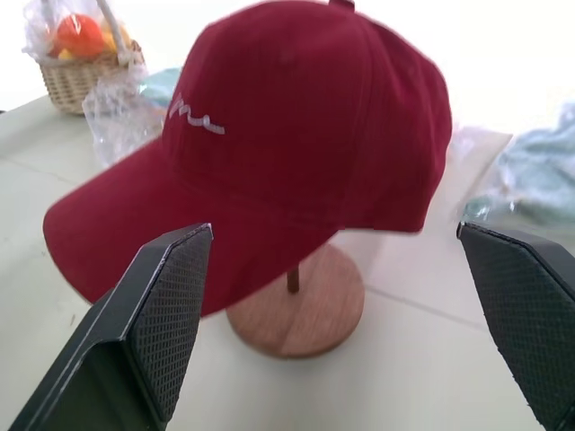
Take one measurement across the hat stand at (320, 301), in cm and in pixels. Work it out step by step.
True size ≈ 12.5 cm
Edge pixels: (253, 347), (360, 275)
Size in pixels = √((360 - 253)² + (347 - 275)²) = 129 px
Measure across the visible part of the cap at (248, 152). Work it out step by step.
True size ≈ 23.0 cm
Edge pixels: (45, 234), (441, 76)
Size in pixels = √((441 - 45)² + (234 - 76)²) = 426 px
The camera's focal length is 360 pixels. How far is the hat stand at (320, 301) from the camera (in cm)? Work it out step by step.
Distance from the camera = focal length × true size / size in pixels = 360 × 12.5 / 129 = 34.9 cm
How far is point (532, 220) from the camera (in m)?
0.411
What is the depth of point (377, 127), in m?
0.167
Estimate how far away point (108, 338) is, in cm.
5.6
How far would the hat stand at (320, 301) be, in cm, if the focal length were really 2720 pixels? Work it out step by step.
Distance from the camera = focal length × true size / size in pixels = 2720 × 12.5 / 129 = 263.6 cm
